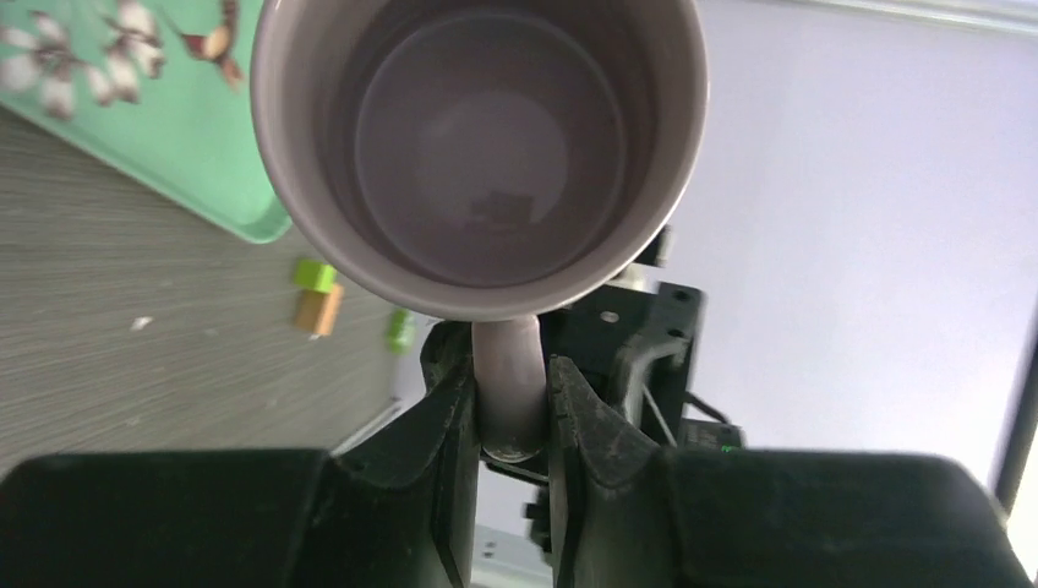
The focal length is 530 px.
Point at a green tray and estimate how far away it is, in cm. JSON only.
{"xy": [163, 123], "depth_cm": 29.3}
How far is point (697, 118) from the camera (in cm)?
10.8
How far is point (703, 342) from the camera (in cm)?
80.9
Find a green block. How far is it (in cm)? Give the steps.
Pixel: (315, 275)
Endpoints: (297, 271), (335, 281)
Apparent size = sqrt((335 - 297)^2 + (281 - 271)^2) = 39 px
Actual size ≈ 3.4 cm
Depth = focal length * actual size / apparent size = 530 * 3.4 / 39 = 46.2 cm
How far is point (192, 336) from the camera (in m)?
0.36
